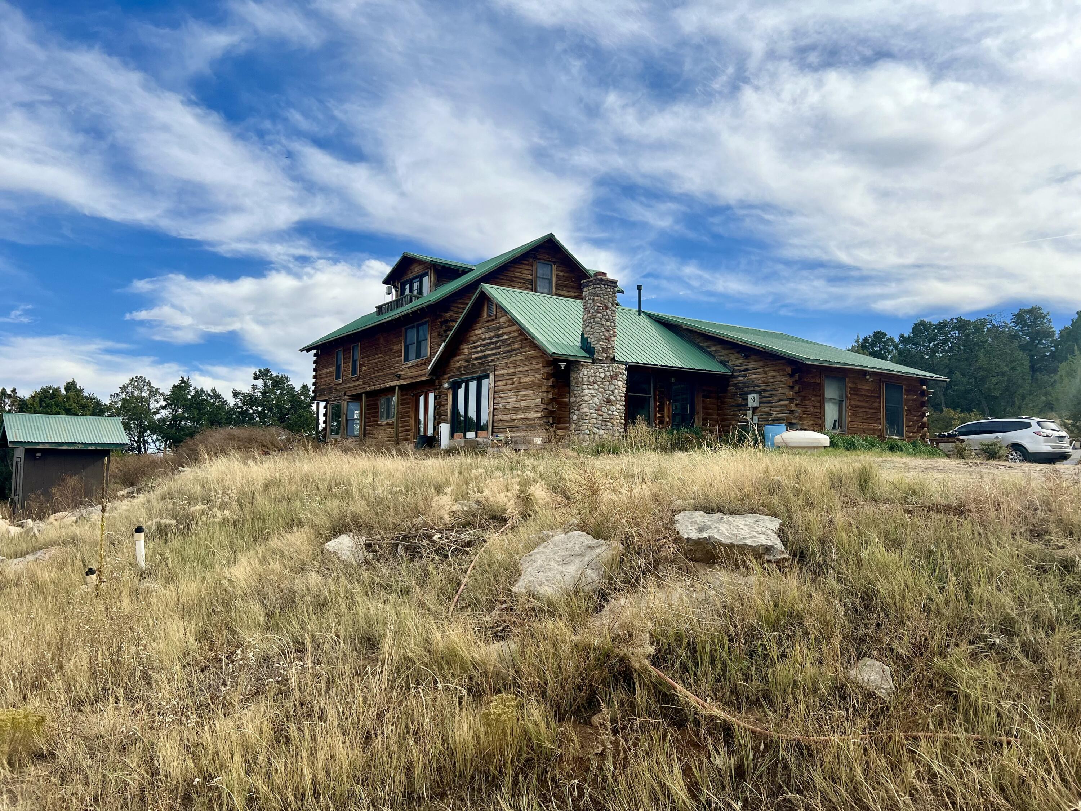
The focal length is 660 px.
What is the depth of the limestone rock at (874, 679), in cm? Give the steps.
Edge pixels: (853, 667), (894, 691)
Real size: about 26.4 cm
Apparent size = sqrt((894 - 853)^2 + (691 - 667)^2) = 48 px
Distance from the camera = focal length * real size / apparent size = 660 * 26.4 / 48 = 363.0 cm
